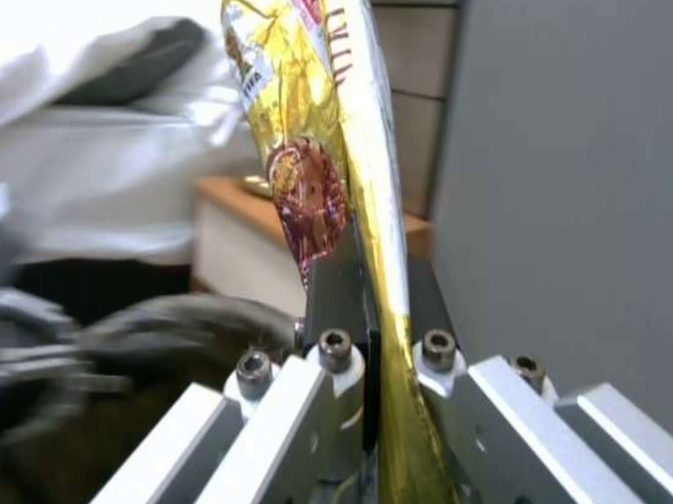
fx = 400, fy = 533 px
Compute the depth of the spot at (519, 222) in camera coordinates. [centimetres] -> approximately 66.3 centimetres
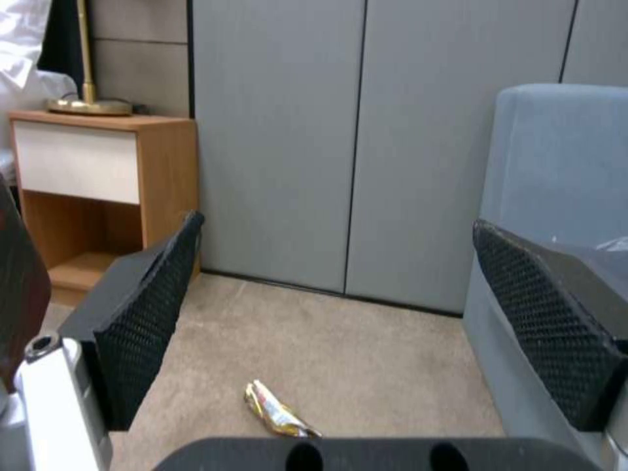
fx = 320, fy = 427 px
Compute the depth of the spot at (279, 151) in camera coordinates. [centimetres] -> approximately 105.4 centimetres
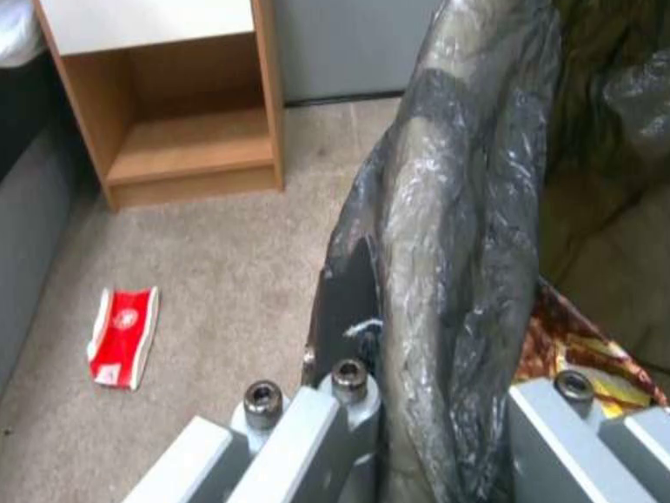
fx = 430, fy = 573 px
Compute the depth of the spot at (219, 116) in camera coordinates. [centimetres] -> approximately 105.4 centimetres
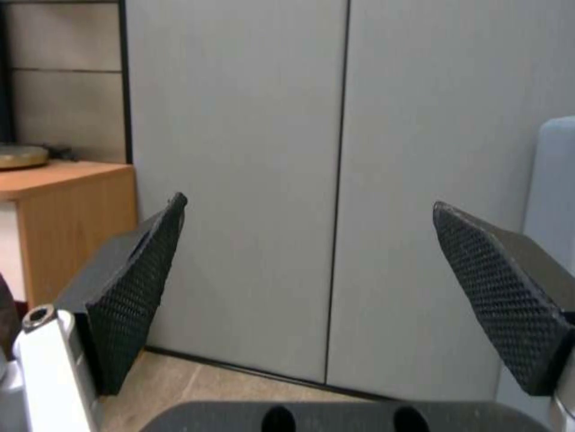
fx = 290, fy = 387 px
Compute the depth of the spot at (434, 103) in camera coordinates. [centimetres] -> approximately 61.7 centimetres
